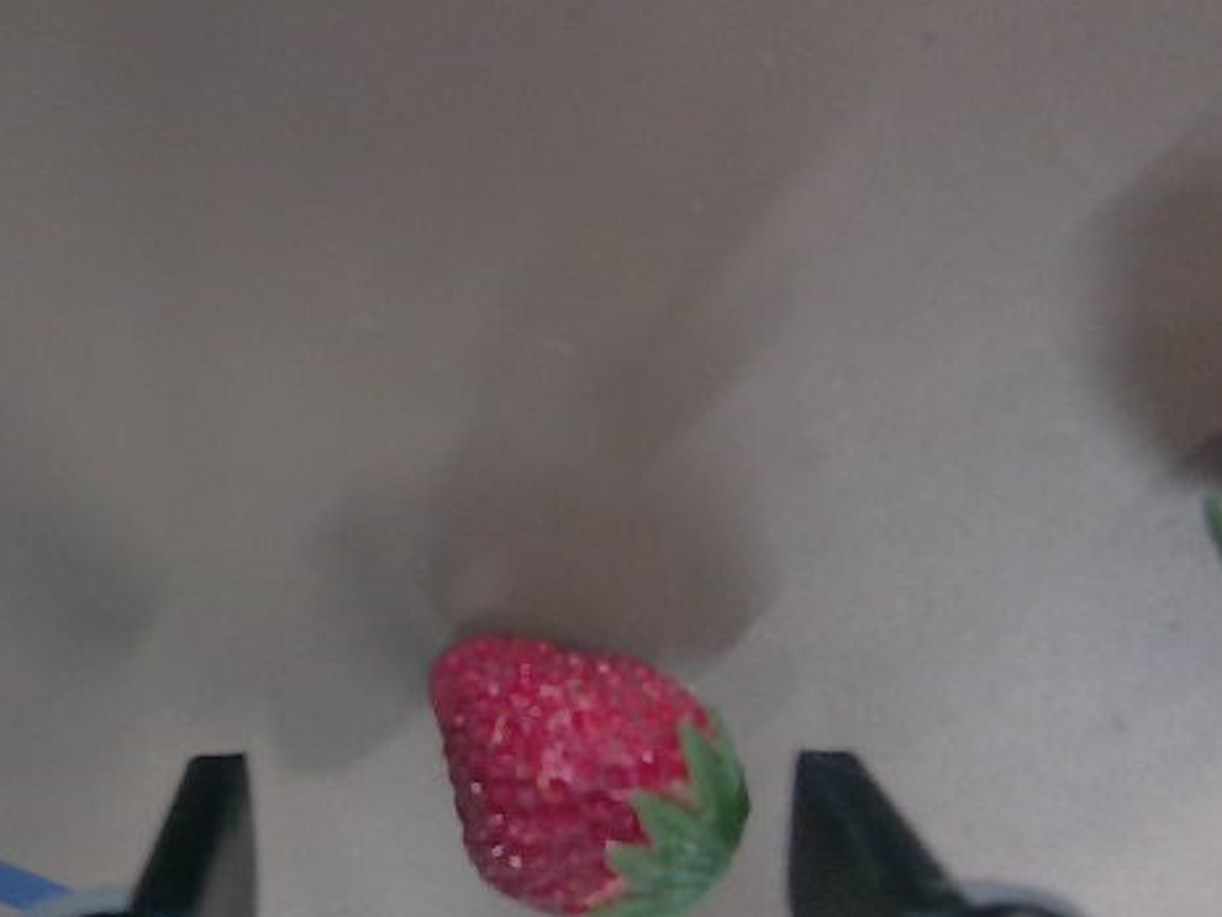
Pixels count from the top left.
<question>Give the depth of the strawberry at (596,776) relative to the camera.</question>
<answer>13.6cm</answer>
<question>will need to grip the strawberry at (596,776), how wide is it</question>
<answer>3.8cm</answer>
